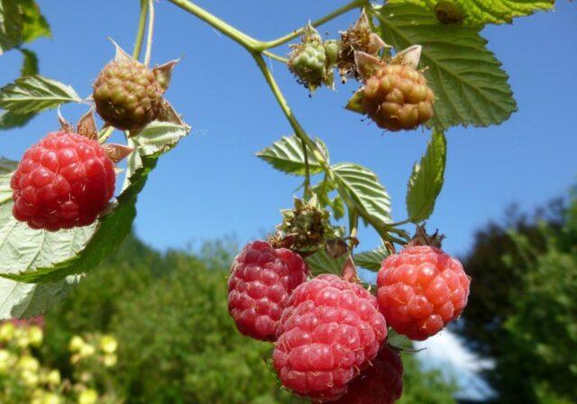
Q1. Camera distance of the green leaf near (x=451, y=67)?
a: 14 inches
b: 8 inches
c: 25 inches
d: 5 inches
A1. b

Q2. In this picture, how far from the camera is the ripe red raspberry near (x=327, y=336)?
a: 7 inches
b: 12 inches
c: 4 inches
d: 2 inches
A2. a

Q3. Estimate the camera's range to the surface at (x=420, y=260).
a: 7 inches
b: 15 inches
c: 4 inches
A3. a

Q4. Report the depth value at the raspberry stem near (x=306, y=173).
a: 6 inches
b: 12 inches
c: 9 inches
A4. c

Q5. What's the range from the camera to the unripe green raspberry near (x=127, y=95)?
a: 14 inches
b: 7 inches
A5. b

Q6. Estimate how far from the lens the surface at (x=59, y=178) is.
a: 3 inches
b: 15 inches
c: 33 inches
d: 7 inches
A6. d

